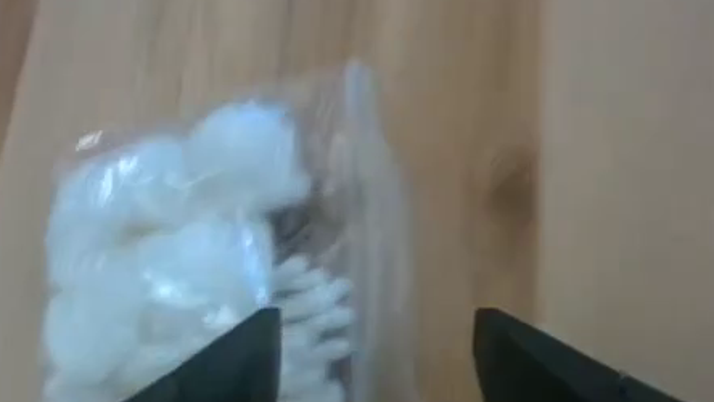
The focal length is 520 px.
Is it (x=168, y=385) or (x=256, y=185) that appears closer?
(x=168, y=385)

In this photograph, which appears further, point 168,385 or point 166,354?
point 166,354

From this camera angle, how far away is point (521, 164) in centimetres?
14.2

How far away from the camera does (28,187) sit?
17.1 cm

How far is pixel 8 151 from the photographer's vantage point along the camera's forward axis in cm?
17.7

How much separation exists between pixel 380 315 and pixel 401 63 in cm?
7.5

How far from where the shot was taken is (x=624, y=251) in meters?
0.13

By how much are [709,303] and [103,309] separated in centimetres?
14.6

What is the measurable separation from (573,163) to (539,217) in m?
0.02

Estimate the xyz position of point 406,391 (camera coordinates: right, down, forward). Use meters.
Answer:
(0.012, 0.048, 0.130)

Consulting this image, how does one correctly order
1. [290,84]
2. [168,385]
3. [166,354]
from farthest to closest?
[290,84], [166,354], [168,385]

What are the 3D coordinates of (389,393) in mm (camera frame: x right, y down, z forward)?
(8, 49, 130)

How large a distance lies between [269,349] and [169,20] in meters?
0.14

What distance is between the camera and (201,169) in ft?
0.44

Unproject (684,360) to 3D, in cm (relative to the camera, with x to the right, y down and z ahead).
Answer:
(7.6, 3.7, 12.1)

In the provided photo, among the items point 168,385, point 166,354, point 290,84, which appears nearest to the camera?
point 168,385

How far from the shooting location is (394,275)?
13.9cm

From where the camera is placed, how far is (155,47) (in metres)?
0.18

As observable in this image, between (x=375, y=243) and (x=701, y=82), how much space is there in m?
0.10

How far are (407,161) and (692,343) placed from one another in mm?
83

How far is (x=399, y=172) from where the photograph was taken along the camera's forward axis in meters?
0.15

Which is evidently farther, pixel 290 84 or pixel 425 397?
pixel 290 84

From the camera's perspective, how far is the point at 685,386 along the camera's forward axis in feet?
0.39
